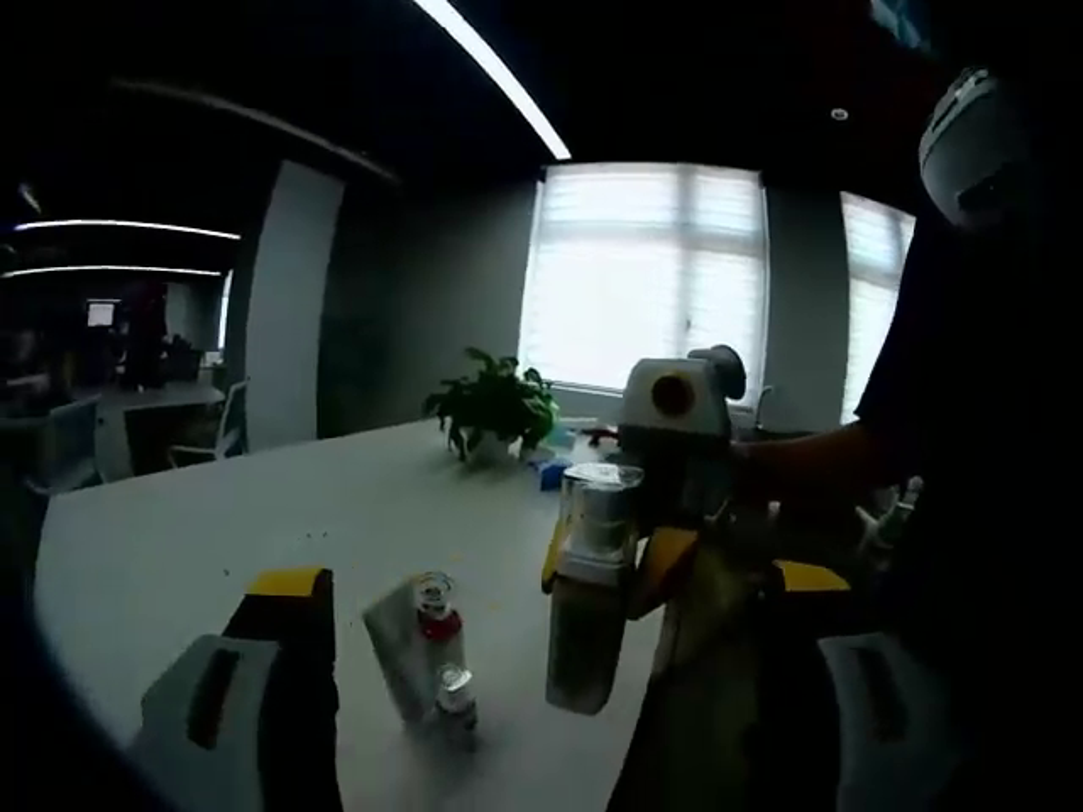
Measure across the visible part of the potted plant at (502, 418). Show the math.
True size: about 31.9 cm
Edges: (461, 377), (531, 448)
Size in pixels = sqrt((531 - 461)^2 + (448 - 377)^2) = 100 px
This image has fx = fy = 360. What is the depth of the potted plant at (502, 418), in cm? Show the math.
Depth = focal length * true size / size in pixels = 360 * 31.9 / 100 = 114.8 cm
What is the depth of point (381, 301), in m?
3.099
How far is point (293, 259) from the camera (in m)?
2.230
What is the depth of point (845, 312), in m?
1.794
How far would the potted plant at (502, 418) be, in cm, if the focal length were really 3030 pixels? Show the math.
Depth = focal length * true size / size in pixels = 3030 * 31.9 / 100 = 966.6 cm
